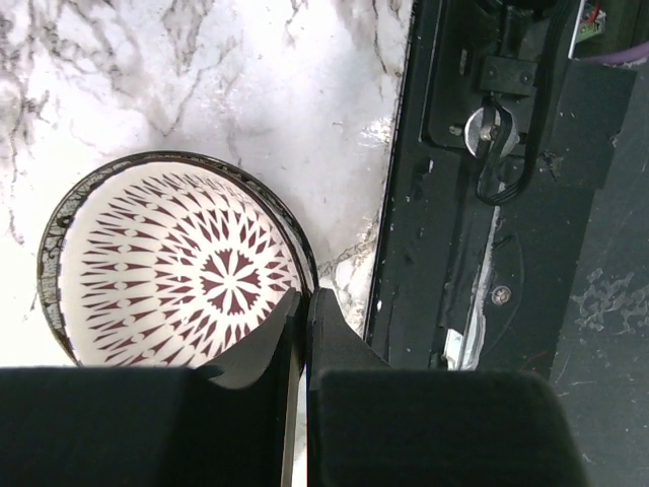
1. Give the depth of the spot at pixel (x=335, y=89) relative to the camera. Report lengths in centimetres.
The camera is 20.9 cm from the spot at pixel (x=335, y=89).
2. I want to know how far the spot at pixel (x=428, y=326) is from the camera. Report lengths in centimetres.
24.6 cm.
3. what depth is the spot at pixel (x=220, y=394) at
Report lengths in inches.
That's 1.7 in.
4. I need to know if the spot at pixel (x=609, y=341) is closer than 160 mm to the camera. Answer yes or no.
No.
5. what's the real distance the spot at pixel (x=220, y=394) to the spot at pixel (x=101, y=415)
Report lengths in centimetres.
Estimated: 1.3 cm.
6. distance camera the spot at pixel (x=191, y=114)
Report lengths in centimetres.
Around 20.6 cm.
